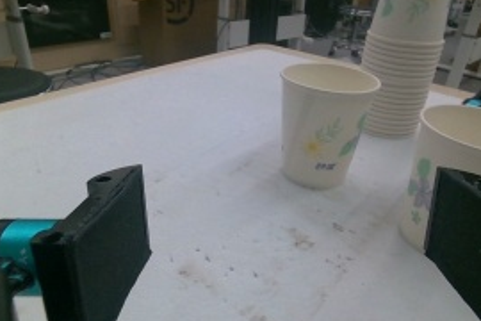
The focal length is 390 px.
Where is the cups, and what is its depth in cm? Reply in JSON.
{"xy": [326, 123], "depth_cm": 26.6}
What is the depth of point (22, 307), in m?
0.186
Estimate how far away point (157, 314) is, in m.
0.189
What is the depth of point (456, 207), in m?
0.094
